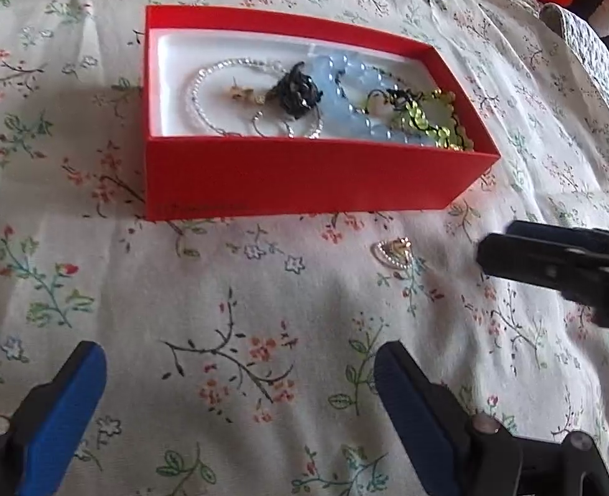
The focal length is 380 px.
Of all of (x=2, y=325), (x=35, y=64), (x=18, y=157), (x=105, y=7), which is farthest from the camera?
(x=105, y=7)

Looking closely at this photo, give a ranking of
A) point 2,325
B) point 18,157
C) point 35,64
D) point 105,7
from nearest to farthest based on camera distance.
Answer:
point 2,325, point 18,157, point 35,64, point 105,7

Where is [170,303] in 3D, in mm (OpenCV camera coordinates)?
(-53, 22, 144)

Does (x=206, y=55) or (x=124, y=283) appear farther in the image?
(x=206, y=55)

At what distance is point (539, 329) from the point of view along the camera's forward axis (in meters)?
0.21

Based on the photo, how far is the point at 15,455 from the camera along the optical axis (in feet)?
0.17

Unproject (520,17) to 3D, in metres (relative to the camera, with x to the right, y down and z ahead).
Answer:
(0.342, -0.335, 0.430)

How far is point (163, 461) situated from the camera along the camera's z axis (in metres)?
0.12

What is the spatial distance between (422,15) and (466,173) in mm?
258

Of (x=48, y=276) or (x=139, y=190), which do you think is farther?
(x=139, y=190)

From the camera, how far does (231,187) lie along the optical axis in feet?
0.51

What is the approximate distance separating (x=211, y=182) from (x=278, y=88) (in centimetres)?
5.5

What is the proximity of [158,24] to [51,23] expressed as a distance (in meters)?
0.11

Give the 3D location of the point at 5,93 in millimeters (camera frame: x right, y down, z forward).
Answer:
(-164, -90, 154)

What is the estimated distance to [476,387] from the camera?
179 mm

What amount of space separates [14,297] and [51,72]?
138 millimetres

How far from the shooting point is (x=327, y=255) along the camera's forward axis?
0.18 m

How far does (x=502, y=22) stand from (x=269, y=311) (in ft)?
1.63

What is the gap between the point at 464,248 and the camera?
21.8 centimetres

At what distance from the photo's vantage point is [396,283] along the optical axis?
189 mm

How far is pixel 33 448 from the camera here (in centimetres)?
5.5

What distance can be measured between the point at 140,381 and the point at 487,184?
25.5cm

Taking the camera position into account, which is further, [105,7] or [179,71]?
[105,7]
